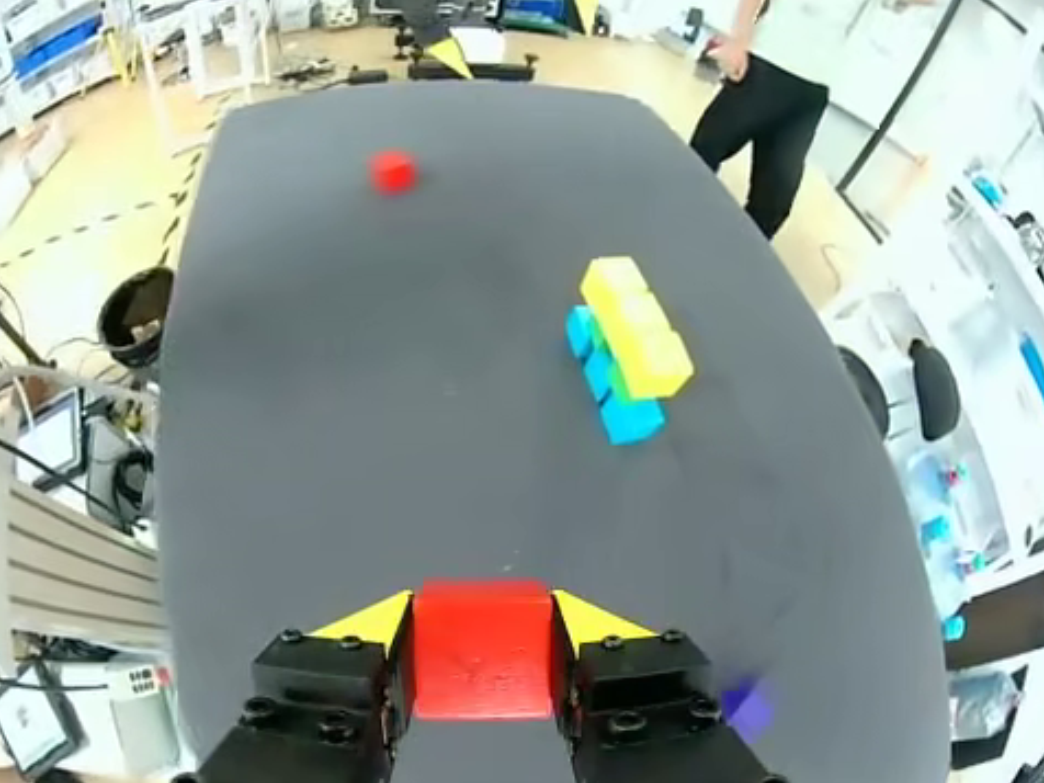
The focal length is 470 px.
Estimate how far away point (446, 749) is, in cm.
22.5
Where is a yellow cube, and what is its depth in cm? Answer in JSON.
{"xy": [656, 367], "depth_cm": 25.7}
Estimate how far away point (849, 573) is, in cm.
31.6
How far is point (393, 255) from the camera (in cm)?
37.5
